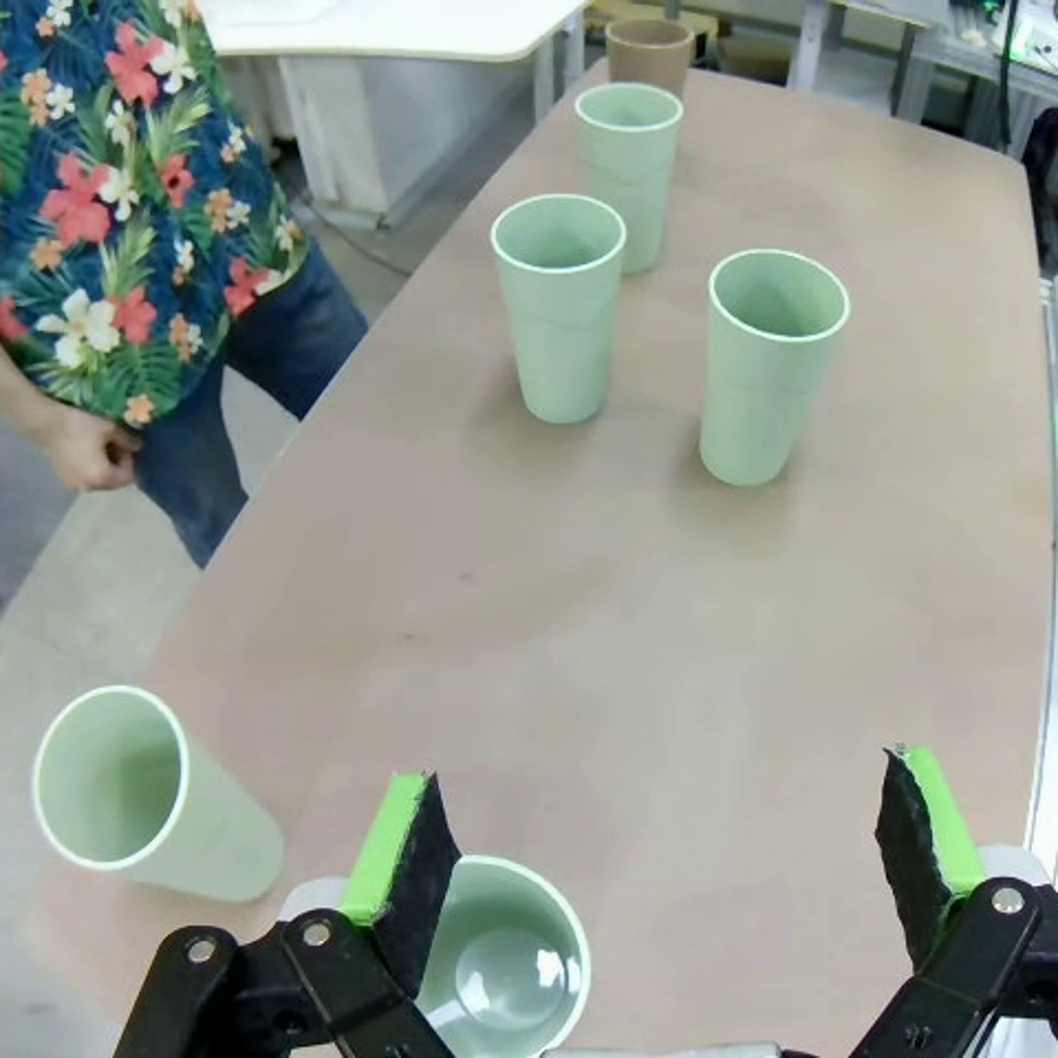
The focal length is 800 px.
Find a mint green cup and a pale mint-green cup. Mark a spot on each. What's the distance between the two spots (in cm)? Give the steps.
Mint green cup: pixel (558, 243), depth ≈ 55.0 cm
Pale mint-green cup: pixel (779, 307), depth ≈ 52.2 cm
Offset across the image ≈ 16.1 cm
Depth offset = 55.0 - 52.2 = 2.8 cm
Straight-line distance = √(offset across the image² + depth offset²) = √(16.1² + 2.8²) = 16.3 cm
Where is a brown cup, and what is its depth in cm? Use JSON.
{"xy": [651, 49], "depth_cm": 67.6}
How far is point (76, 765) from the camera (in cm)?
32.7
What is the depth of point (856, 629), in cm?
52.5
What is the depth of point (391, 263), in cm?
217.5
